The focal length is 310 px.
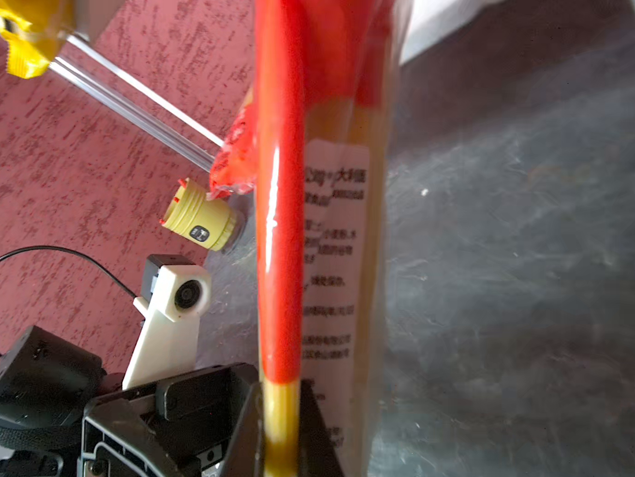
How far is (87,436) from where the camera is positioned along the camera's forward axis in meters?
0.148

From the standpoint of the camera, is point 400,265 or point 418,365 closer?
point 418,365

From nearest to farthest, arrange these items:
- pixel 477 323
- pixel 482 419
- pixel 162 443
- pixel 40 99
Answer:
pixel 162 443
pixel 482 419
pixel 477 323
pixel 40 99

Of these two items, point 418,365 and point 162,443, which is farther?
point 418,365

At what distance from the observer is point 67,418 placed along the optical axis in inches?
8.13

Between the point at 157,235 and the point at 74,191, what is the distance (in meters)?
0.222

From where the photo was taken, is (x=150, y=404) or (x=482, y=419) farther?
(x=482, y=419)

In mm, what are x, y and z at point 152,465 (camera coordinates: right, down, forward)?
(-73, 93, 133)

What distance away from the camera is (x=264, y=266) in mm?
70

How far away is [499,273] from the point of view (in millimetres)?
251

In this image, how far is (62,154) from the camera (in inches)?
27.22

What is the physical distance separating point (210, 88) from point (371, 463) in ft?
2.362

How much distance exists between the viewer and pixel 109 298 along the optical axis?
716 millimetres

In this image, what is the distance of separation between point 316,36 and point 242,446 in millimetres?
88

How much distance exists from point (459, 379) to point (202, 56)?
682 mm

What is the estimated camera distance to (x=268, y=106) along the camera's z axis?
2.56 inches

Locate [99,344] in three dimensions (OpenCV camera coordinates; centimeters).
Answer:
(-52.2, 23.6, 69.1)

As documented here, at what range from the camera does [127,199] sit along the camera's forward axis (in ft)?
2.551

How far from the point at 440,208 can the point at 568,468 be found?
19.0 cm

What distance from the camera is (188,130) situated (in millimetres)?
850

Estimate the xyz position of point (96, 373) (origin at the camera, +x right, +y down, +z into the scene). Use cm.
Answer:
(-17.3, 9.9, 22.7)

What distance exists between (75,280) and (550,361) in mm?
854

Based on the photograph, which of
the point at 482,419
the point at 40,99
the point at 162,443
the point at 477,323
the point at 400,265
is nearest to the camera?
the point at 162,443
